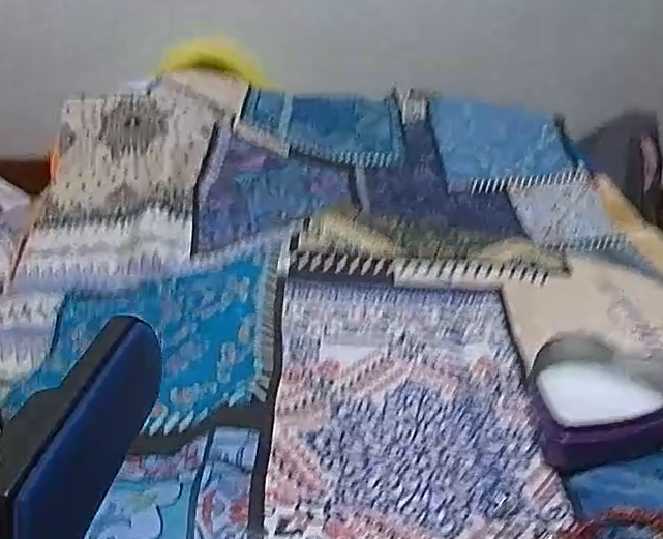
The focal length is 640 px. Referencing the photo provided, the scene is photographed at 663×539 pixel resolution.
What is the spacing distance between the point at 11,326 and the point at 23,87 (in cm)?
119.8

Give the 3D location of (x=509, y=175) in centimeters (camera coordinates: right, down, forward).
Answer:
(25.1, -13.1, 86.8)

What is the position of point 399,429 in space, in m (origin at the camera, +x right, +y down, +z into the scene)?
(0.040, 0.100, 0.386)

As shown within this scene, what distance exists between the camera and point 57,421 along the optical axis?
88mm

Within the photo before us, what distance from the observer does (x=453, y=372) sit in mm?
429

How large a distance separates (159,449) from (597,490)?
25.0 cm

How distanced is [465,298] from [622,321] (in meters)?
0.12

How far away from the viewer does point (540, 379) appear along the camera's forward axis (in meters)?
0.37

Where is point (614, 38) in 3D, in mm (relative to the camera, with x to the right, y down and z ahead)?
(803, -641, 1592)

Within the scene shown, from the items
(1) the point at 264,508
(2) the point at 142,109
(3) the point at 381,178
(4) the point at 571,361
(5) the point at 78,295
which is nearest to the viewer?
(1) the point at 264,508

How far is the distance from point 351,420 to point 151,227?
367mm

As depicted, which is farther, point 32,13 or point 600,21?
point 600,21

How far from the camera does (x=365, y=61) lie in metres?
1.58

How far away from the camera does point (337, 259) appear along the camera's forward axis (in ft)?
1.69

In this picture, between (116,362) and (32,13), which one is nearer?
(116,362)

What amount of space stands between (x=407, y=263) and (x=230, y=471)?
0.26 meters

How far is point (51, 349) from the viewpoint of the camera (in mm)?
562

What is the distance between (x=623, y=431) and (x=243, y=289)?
0.934 ft

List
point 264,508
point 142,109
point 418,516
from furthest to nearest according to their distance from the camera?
1. point 142,109
2. point 418,516
3. point 264,508

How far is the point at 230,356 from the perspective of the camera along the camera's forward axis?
0.42 meters

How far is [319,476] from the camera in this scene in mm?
336

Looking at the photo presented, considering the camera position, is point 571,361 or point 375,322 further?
point 375,322

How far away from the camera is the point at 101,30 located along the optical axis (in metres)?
1.48
